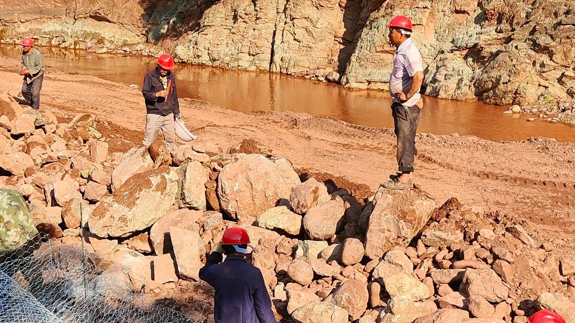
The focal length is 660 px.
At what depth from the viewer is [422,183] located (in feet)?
27.7

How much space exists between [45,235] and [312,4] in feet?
39.3

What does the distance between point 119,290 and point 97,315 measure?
0.34m

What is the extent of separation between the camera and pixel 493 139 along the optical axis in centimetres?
1153

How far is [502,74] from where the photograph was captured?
14191 millimetres

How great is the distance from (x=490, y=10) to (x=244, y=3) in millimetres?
6584

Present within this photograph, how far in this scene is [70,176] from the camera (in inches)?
334

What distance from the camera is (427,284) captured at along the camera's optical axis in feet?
20.2

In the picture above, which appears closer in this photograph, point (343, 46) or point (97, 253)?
point (97, 253)

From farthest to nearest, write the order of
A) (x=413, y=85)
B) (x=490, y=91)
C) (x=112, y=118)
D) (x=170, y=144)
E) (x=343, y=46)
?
(x=343, y=46) > (x=490, y=91) > (x=112, y=118) > (x=170, y=144) > (x=413, y=85)

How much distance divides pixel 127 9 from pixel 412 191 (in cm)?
1725

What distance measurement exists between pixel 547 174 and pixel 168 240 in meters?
5.18

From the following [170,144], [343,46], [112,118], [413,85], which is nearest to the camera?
[413,85]

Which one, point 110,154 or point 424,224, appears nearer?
point 424,224

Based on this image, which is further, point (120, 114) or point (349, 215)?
point (120, 114)

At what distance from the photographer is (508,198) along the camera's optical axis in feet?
26.9

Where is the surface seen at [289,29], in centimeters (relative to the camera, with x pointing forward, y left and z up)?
(1777, 0, 352)

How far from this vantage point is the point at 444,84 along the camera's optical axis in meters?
14.8

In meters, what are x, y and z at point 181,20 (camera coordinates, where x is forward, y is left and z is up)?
(20.66, 3.40, 4.43)

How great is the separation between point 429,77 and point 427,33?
1.32 meters

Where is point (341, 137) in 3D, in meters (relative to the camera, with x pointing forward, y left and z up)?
(10.50, -0.81, 0.37)

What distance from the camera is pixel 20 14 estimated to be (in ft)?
73.7

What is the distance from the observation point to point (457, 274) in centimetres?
617
